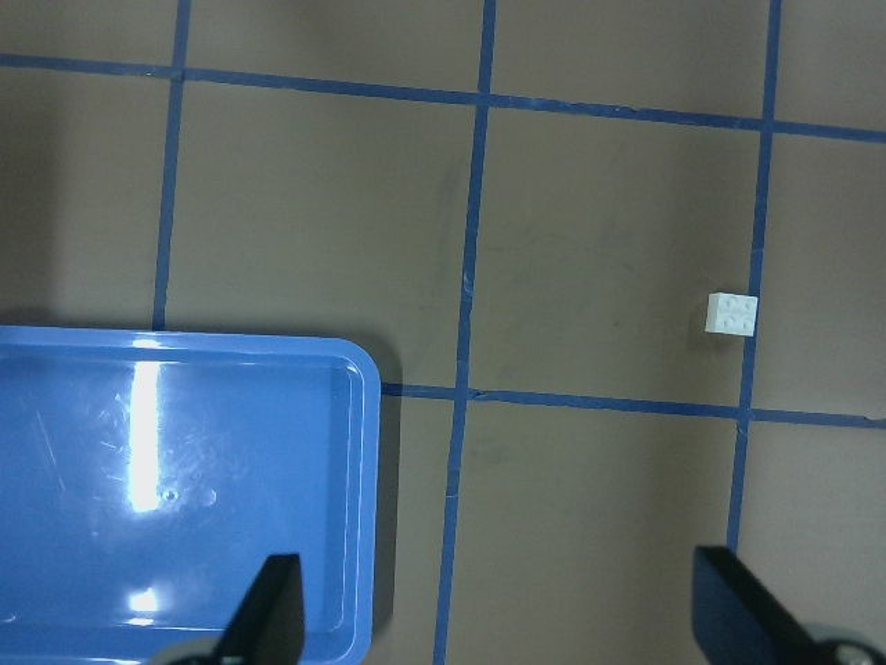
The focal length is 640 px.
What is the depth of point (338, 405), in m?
0.518
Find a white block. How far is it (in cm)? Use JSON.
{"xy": [730, 312], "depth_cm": 52.3}
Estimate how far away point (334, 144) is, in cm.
51.4
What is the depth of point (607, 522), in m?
0.533
